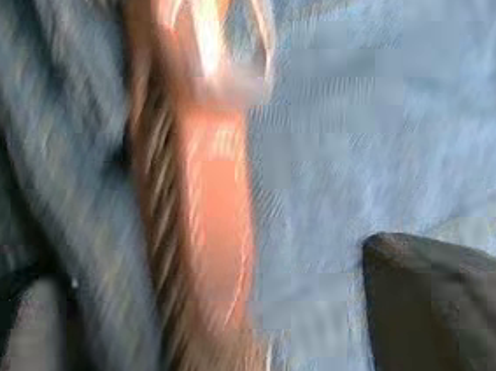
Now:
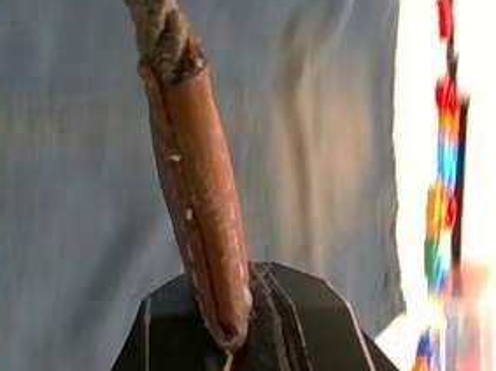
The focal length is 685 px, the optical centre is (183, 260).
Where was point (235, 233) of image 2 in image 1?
moved
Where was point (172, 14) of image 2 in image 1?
moved
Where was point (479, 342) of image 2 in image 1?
out of view
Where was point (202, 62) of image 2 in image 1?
moved
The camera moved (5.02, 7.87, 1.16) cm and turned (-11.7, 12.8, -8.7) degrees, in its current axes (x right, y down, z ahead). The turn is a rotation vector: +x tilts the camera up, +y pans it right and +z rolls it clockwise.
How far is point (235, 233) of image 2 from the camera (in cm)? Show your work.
In image 1: it moved, so can't triangulate
Estimated depth ≈ 7.1 cm
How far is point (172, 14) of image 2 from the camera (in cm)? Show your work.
In image 1: it moved, so can't triangulate
Estimated depth ≈ 6.5 cm
